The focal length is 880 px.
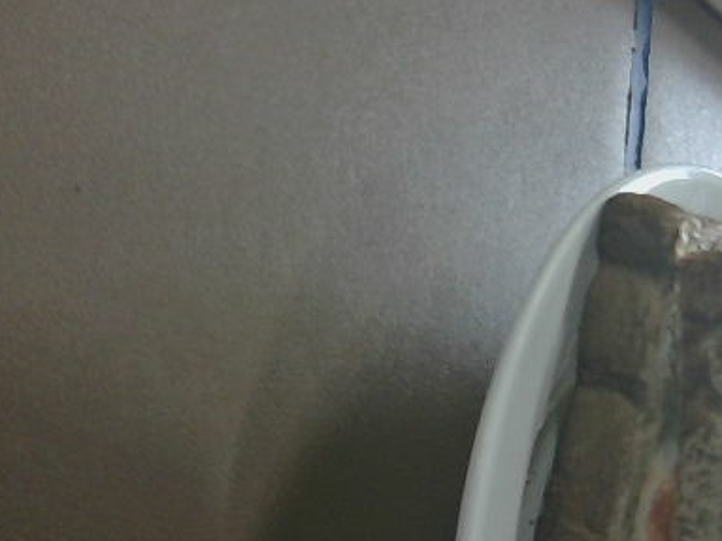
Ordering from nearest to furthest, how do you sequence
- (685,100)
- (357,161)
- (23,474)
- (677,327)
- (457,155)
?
(23,474) < (677,327) < (357,161) < (457,155) < (685,100)

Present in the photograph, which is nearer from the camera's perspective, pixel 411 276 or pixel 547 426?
pixel 547 426

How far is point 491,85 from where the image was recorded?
20.7 cm

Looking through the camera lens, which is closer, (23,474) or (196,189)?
(23,474)

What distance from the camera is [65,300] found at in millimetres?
136

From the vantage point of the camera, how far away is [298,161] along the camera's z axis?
0.17 meters

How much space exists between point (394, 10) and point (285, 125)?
0.04 meters

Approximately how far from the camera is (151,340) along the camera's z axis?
0.474 feet

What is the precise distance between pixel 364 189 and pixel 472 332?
0.04 meters

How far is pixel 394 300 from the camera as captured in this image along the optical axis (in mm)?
181

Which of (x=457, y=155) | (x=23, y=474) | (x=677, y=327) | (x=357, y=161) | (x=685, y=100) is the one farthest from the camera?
(x=685, y=100)

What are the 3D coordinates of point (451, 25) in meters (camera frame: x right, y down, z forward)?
(0.021, -0.056, 0.199)

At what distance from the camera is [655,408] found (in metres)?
0.15

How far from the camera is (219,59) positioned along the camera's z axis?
15.7 centimetres

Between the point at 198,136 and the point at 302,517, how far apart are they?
0.230ft

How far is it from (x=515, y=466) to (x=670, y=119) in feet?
0.55

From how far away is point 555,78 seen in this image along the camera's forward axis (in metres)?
0.23

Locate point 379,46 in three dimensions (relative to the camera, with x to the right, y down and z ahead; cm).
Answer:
(0.4, -4.7, 18.4)

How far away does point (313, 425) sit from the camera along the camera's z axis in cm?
16.4

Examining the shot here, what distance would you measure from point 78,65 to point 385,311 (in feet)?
0.24

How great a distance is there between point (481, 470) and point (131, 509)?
0.06 meters

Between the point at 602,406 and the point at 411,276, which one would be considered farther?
the point at 411,276

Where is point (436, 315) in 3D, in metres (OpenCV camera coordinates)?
(0.016, 0.010, 0.188)
